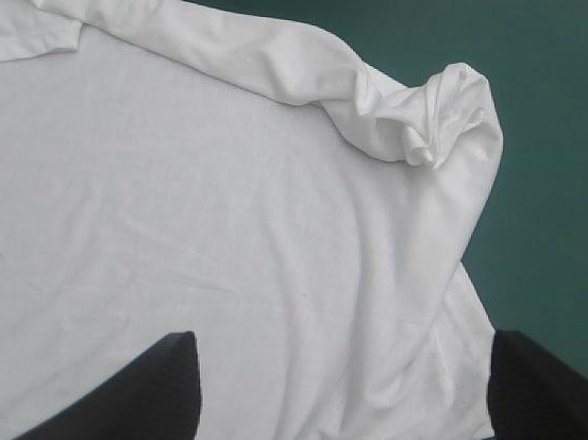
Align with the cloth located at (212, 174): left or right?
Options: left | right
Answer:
left
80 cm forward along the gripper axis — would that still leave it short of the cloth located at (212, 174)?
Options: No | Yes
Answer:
No
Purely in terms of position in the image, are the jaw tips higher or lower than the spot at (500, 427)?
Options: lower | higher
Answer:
higher
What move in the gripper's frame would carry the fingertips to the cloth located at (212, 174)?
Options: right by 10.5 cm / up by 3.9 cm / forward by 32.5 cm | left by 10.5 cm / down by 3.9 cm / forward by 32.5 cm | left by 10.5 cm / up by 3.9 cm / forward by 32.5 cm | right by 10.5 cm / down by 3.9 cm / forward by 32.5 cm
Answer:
left by 10.5 cm / down by 3.9 cm / forward by 32.5 cm
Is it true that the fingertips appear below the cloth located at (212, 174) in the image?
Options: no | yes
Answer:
yes
